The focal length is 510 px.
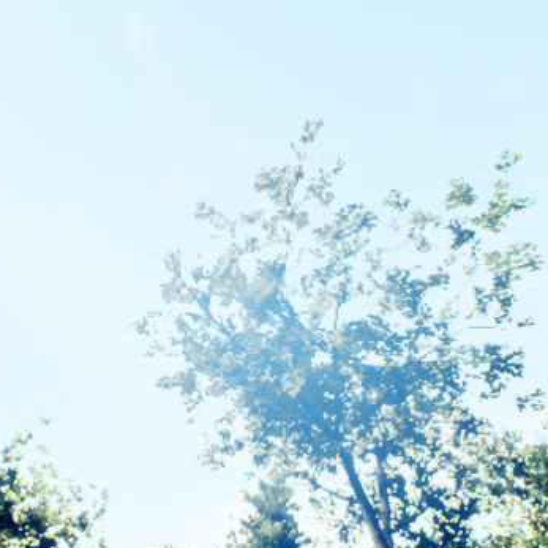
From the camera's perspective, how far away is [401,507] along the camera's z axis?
69.5ft

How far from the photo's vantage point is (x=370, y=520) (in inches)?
747

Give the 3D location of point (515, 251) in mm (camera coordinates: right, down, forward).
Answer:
(8367, -623, 19321)

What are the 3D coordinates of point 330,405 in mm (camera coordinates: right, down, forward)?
(2403, 5880, 22285)

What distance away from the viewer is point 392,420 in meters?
24.1

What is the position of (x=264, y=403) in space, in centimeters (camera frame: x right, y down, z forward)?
(-50, 581, 2200)

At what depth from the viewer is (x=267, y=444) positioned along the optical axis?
26.0 metres

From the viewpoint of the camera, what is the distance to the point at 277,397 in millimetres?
22123

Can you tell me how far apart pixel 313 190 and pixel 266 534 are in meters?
20.7

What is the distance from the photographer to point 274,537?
29.1 meters

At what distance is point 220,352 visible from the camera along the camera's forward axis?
22.5m

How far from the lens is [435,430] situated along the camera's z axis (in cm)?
2853

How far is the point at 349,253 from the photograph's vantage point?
2032 cm
